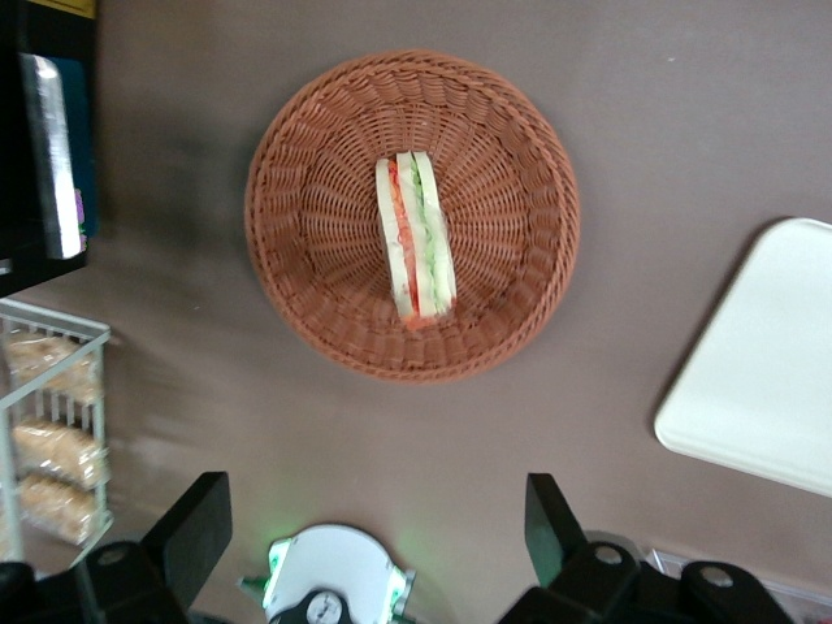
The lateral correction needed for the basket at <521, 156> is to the right.
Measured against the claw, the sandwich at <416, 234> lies right.
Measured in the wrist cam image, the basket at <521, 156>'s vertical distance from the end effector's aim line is 14.4 centimeters up.
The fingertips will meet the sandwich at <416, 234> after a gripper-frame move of 1.1 centimeters right, 7.8 centimeters up and 25.9 centimeters forward.
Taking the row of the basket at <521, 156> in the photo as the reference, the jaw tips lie below it.
